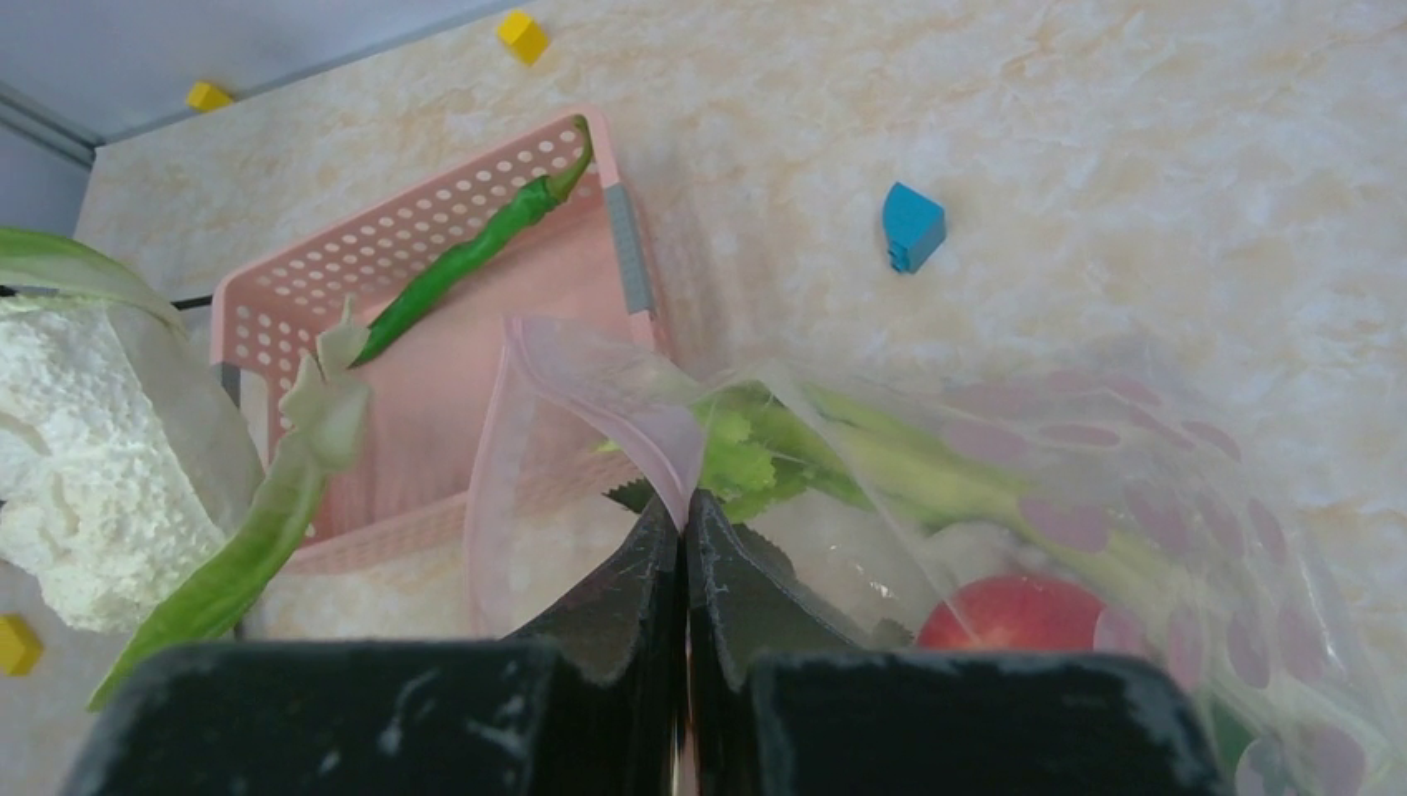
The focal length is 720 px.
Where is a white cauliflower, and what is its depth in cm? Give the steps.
Pixel: (130, 460)
Endpoints: (131, 307), (131, 629)
Size in pixels = 629 − 307 = 322 px
Actual size ≈ 9.0 cm
Distance from the camera = focal length × actual size / size in pixels = 720 × 9.0 / 322 = 20.1 cm
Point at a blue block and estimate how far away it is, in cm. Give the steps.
Pixel: (916, 223)
Endpoints: (914, 191), (914, 272)
Size in pixels = 272 − 191 = 81 px
Actual size ≈ 4.3 cm
Distance from the camera = focal length × actual size / size in pixels = 720 × 4.3 / 81 = 38.2 cm
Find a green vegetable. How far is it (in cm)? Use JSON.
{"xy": [545, 191], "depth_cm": 43.3}
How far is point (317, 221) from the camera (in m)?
0.590
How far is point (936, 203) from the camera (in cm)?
37.8
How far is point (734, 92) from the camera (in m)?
0.484
